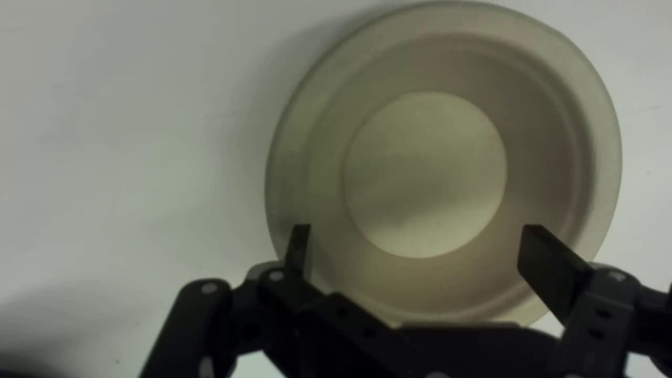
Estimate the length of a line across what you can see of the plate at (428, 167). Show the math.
True span ≈ 15.7 cm
Edges: (268, 162), (621, 163)
Span in the image = √((621 − 268)² + (163 − 162)²) = 353 px
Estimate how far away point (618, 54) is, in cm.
19.8
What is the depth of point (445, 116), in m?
0.198
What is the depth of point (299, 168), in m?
0.168
